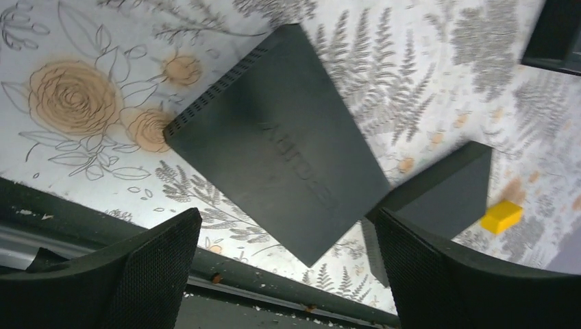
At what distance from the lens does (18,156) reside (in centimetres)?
15.0

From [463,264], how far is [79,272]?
8.9cm

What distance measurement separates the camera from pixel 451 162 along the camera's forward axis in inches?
11.99

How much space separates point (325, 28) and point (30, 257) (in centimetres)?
23.2

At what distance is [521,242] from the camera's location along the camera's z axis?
20.11 inches

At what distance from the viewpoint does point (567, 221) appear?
57.5 cm

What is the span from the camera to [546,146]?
40.9 centimetres

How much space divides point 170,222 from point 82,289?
0.050 m

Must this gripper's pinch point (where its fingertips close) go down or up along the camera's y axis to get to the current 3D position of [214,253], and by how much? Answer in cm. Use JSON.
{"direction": "down", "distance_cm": 5.0}

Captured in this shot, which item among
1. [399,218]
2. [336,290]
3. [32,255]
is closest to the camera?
[399,218]

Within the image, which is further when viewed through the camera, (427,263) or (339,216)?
(339,216)

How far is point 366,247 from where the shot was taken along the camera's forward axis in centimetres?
31.3

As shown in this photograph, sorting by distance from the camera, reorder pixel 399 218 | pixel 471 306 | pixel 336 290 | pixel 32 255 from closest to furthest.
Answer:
pixel 471 306 < pixel 399 218 < pixel 32 255 < pixel 336 290

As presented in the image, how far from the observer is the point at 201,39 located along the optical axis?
166 mm

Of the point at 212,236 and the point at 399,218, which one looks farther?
the point at 212,236

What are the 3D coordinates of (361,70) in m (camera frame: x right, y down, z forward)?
(0.053, -0.073, 0.223)

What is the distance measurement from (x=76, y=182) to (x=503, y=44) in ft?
1.219

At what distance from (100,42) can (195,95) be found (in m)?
0.053

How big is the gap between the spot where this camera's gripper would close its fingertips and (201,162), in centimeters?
5.9

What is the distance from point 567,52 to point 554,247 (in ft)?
1.693

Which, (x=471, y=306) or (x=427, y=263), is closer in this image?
(x=471, y=306)

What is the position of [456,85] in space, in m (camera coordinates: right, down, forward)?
(0.156, -0.078, 0.276)

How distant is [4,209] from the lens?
0.536ft

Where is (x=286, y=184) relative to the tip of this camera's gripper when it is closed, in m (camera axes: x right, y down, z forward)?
(-0.002, -0.008, 0.054)

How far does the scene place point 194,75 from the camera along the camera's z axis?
6.79 inches

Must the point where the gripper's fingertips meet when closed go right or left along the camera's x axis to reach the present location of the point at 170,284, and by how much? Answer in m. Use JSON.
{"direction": "left", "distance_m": 0.044}

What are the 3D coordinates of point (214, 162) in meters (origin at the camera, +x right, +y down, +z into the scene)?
(-0.046, -0.003, 0.175)
